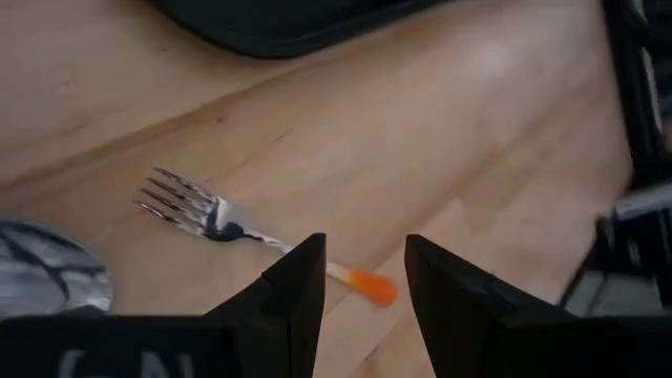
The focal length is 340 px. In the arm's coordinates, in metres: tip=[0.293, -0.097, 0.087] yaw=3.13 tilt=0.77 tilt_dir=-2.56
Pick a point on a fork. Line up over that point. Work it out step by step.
Fork: at (210, 218)
Where the gripper would land: (246, 234)
Offset right in the image ≈ -0.019 m
Offset up in the image ≈ 0.009 m
Image right, in the arm's axes = (cos(yaw), sin(yaw)) = (cos(3.13), sin(3.13)) = (-1.000, 0.012)
Image up, in the arm's axes = (-sin(yaw), cos(yaw)) = (-0.012, -1.000)
Move = offset right × image right + offset up × image up = -0.019 × (-1.000, 0.012) + 0.009 × (-0.012, -1.000) = (0.019, -0.009) m
Target = tip + move = (0.293, -0.097) + (0.019, -0.009) = (0.312, -0.106) m
Distance to move = √(0.019² + (-0.009)²) = 0.021 m
Already lined up (within 0.02 m)? 0.021 ≥ 0.02, so no
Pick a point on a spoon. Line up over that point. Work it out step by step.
Spoon: at (43, 270)
Where the gripper would land: (246, 234)
Offset right in the image ≈ -0.084 m
Offset up in the image ≈ -0.010 m
Image right, in the arm's axes = (cos(yaw), sin(yaw)) = (cos(3.13), sin(3.13)) = (-1.000, 0.012)
Image up, in the arm's axes = (-sin(yaw), cos(yaw)) = (-0.012, -1.000)
Move = offset right × image right + offset up × image up = -0.084 × (-1.000, 0.012) + (-0.010) × (-0.012, -1.000) = (0.084, 0.009) m
Target = tip + move = (0.293, -0.097) + (0.084, 0.009) = (0.377, -0.088) m
Distance to move = √(0.084² + 0.009²) = 0.084 m
Already lined up (within 0.02 m)? 0.084 ≥ 0.02, so no
